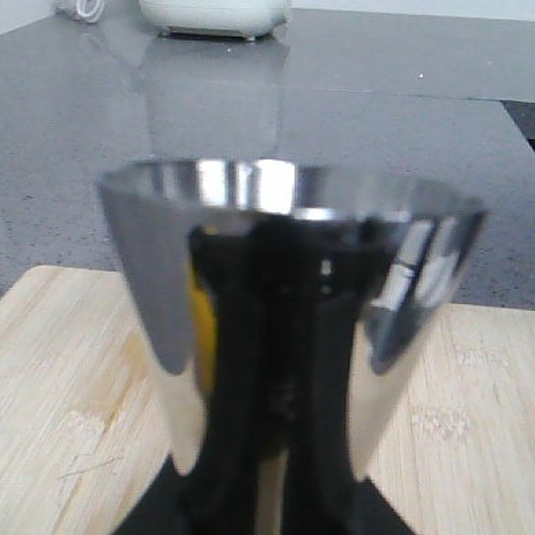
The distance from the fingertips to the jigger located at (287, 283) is 6.6 cm.
